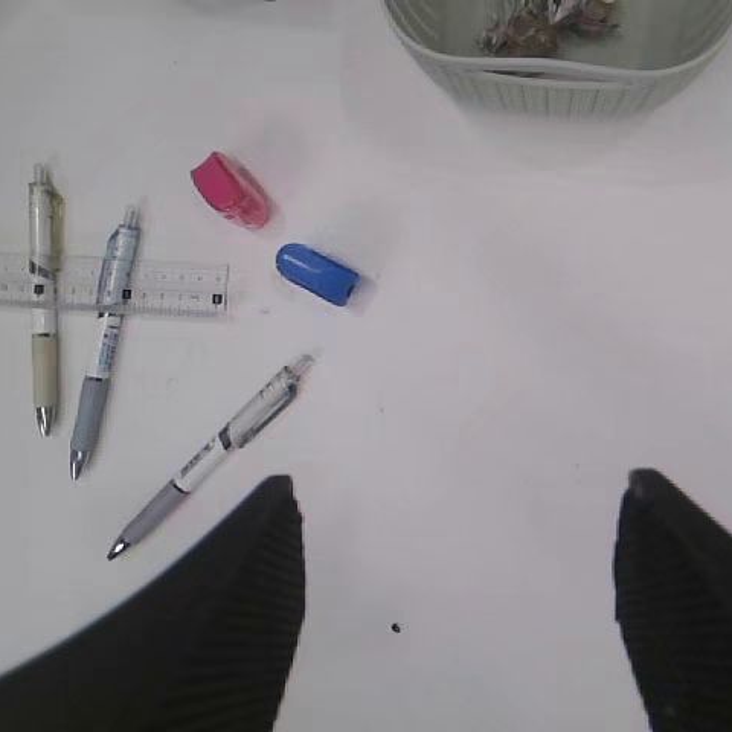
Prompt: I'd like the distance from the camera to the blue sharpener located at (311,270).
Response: 0.366 m

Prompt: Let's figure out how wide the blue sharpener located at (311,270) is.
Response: 0.018 m

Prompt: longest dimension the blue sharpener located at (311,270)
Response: 0.041 m

